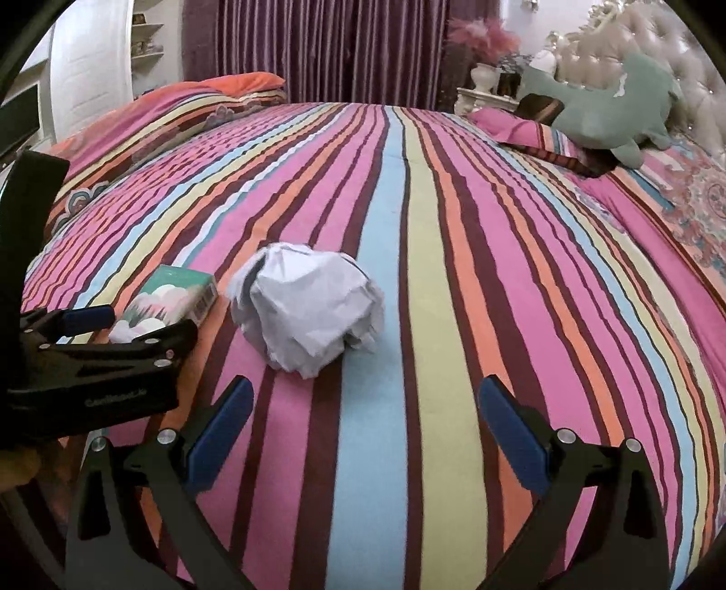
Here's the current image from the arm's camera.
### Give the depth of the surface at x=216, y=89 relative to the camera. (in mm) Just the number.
648

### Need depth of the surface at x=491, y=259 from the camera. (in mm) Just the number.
218

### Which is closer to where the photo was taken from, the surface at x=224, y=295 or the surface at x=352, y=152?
surface at x=224, y=295

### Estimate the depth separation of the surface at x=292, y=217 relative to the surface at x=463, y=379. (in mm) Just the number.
103

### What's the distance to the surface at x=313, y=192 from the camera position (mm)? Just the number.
280

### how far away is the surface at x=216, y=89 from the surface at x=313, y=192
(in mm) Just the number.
846

